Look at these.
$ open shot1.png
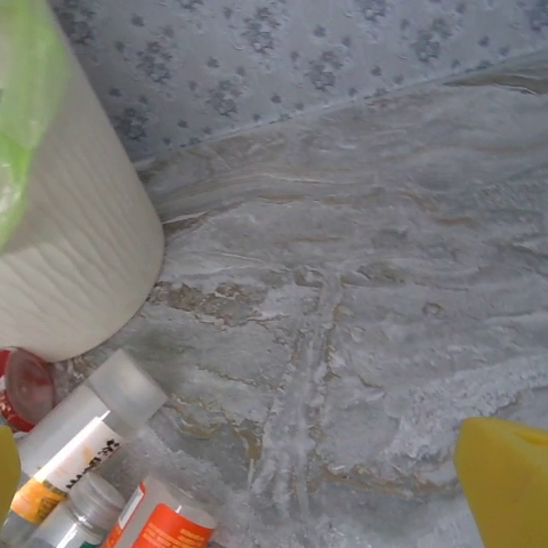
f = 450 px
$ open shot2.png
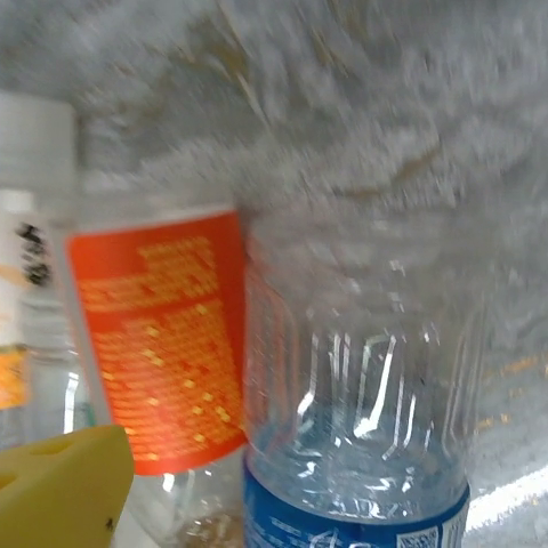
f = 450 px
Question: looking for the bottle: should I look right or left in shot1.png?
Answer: Left

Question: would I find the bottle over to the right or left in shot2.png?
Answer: Right

